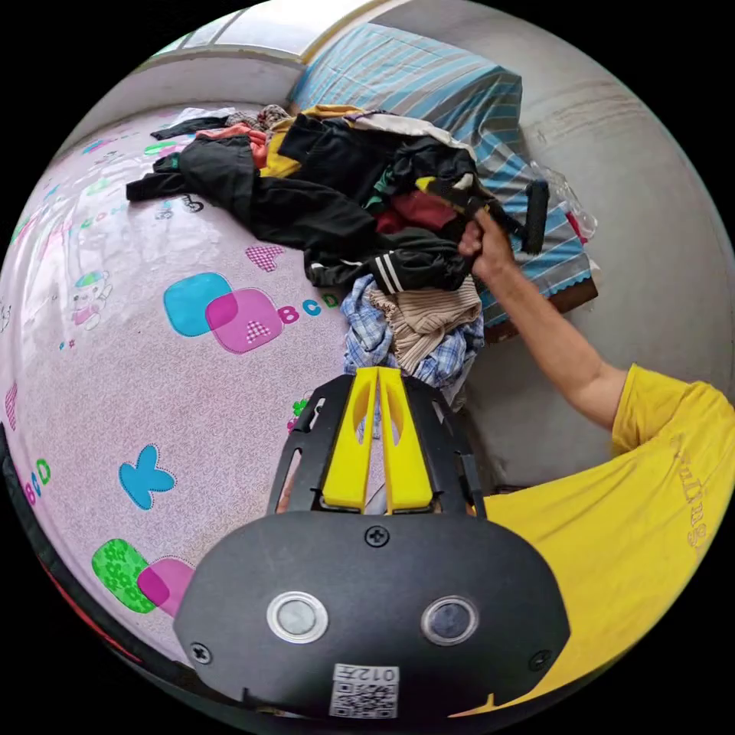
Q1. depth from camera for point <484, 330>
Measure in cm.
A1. Approximately 101.2cm.

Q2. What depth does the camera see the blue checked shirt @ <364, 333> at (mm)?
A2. About 447mm.

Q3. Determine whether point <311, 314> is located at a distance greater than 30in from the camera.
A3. No.

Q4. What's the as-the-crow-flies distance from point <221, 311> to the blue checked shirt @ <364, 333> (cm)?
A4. They're about 28.9cm apart.

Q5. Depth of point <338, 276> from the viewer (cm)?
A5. I'd say 47.3cm.

